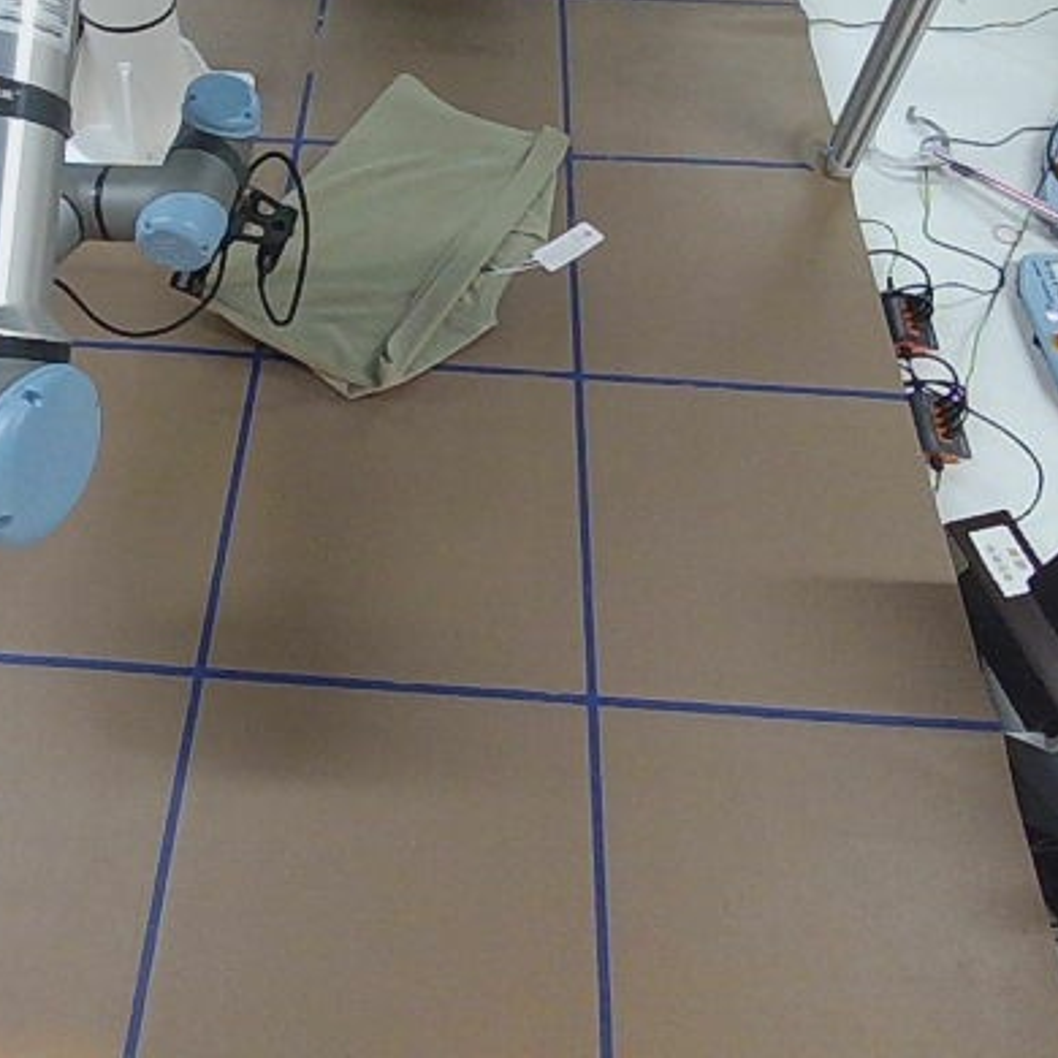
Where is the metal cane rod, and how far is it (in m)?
(942, 153), 1.622 m
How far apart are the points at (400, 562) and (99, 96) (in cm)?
80.0
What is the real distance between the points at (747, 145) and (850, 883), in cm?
99.4
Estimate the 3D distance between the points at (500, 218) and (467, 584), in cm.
54.1
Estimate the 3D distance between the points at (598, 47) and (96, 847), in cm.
134.3
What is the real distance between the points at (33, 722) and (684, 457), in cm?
76.1
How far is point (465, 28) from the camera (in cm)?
163.2
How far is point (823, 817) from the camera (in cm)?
93.9
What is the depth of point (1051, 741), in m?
1.055
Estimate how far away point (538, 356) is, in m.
1.253
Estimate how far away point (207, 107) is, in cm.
95.7
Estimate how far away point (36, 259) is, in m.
0.627
